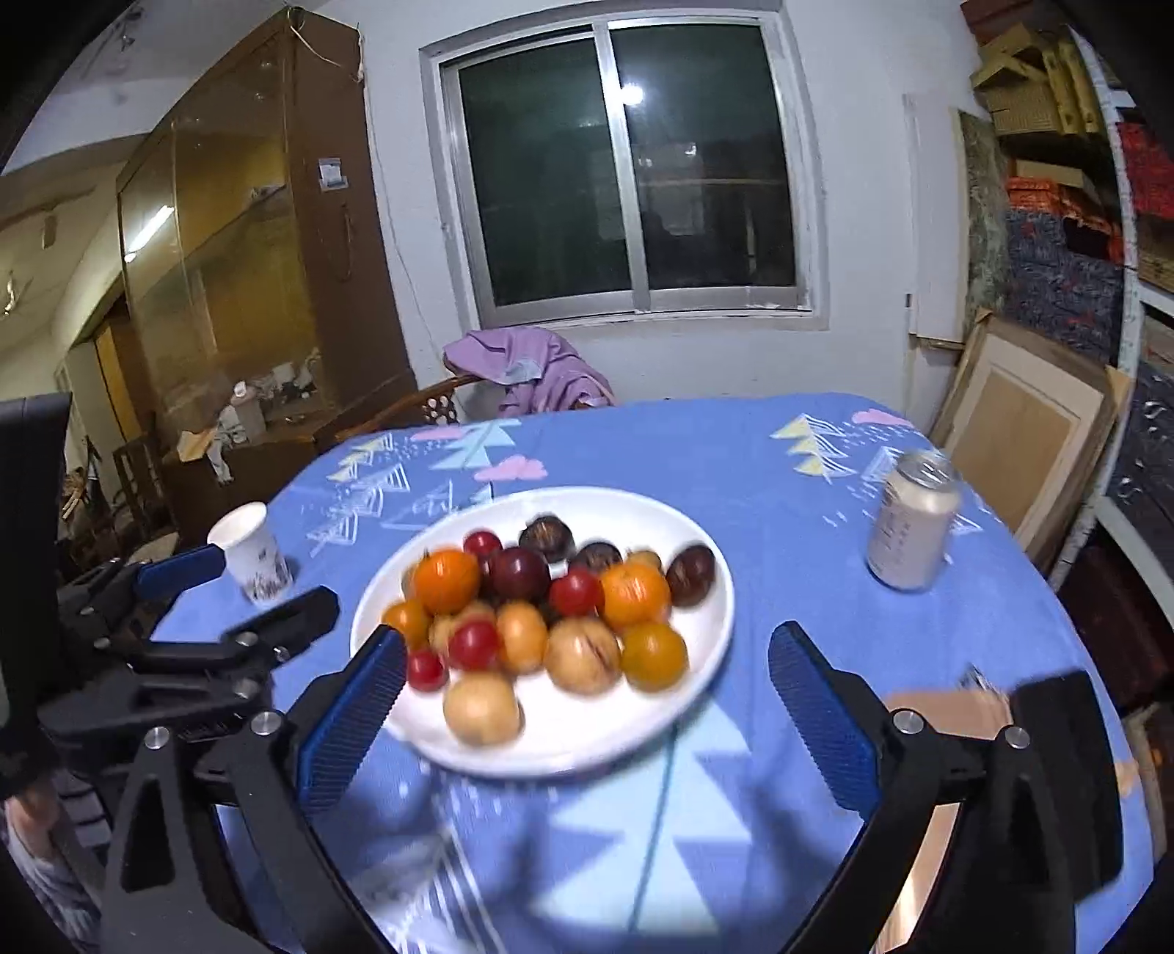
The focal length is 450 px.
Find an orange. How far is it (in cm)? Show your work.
Pixel: (637, 594)
Opposite edges: (604, 600), (668, 585)
Apparent size = √((668 - 604)² + (600 - 585)²) = 66 px
Real size ≈ 4.0 cm
Depth = focal length · real size / apparent size = 450 · 4.0 / 66 = 27.3 cm
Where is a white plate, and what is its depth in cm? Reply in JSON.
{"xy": [569, 733], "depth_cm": 22.6}
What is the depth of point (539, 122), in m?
1.090
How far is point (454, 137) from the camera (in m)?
1.118
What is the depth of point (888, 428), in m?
0.463
